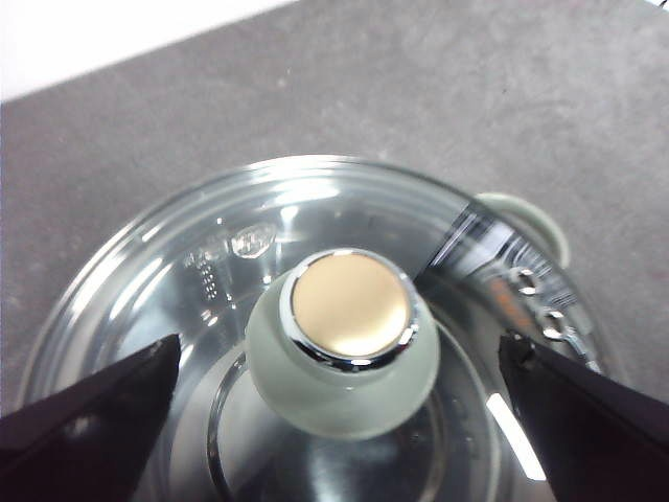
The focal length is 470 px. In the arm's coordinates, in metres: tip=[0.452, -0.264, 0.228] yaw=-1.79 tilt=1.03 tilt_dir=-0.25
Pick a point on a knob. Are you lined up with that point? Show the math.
Knob: at (347, 350)
Spot straight below the gripper: (338, 383)
Offset right in the picture ≈ 0.003 m
Offset up in the picture ≈ 0.008 m
Picture right, in the arm's axes = (cos(yaw), sin(yaw)) = (cos(-1.79), sin(-1.79)) = (-0.217, -0.976)
Picture up, in the arm's axes = (-sin(yaw), cos(yaw)) = (0.976, -0.217)
Move = offset right × picture right + offset up × picture up = 0.003 × (-0.217, -0.976) + 0.008 × (0.976, -0.217) = (0.007, -0.005) m
New position = tip + move = (0.452, -0.264) + (0.007, -0.005) = (0.459, -0.269) m
Length of the move = √(0.007² + (-0.005)²) = 0.009 m
Lined up (within 0.02 m)? 0.009 < 0.02, so yes
